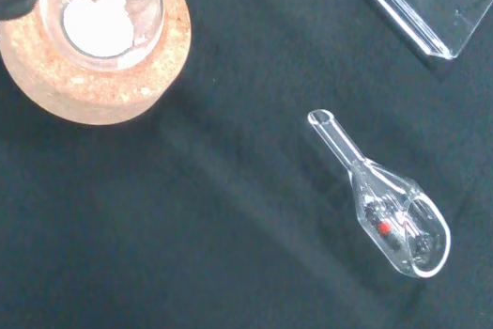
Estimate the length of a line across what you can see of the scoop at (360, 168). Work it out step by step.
Actual span ~ 10.7 cm
Endpoints: (314, 111), (440, 268)
Span in the image = sqrt((440 - 314)**2 + (268 - 111)**2) = 201 px
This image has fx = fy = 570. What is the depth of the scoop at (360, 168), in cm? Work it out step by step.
Distance from the camera = focal length * actual span / span in the image = 570 * 10.7 / 201 = 30.3 cm
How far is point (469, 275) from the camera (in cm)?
33.3
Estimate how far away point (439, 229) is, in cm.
30.6
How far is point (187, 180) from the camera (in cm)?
27.3
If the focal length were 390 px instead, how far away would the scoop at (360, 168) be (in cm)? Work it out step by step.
Distance from the camera = focal length * actual span / span in the image = 390 * 10.7 / 201 = 20.8 cm
